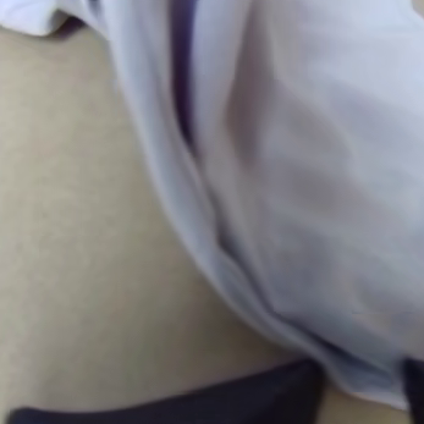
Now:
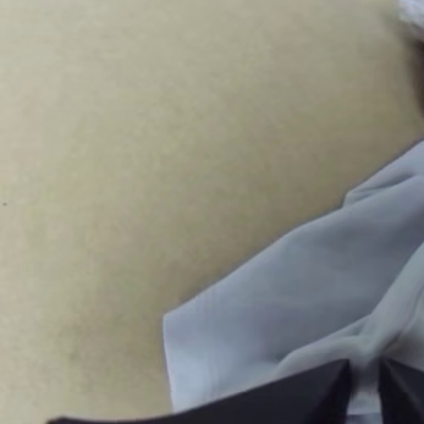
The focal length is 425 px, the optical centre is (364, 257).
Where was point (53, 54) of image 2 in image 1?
out of view
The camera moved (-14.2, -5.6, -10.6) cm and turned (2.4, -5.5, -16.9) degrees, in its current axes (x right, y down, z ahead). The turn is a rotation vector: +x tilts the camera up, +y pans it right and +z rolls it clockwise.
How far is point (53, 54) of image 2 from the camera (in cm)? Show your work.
Match in image 1: out of view, so can't triangulate
Estimated depth ≈ 15.6 cm
